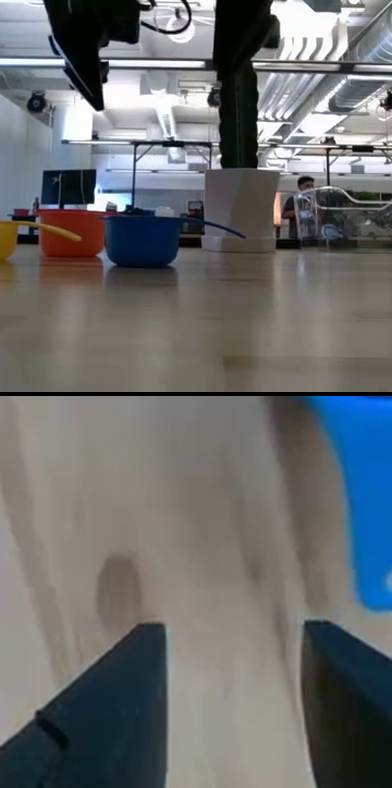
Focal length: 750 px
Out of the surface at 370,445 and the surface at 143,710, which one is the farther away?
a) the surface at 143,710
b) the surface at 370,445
b
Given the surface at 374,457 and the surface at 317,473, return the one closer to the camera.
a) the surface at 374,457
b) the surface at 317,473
a
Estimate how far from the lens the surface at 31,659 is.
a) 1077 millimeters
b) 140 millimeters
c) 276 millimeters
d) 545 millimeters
c
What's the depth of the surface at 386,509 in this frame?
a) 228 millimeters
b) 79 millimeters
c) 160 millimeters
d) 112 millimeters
a
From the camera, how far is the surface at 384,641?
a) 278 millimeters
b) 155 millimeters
a
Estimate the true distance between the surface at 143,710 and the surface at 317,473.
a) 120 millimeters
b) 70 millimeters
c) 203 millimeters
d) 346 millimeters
c
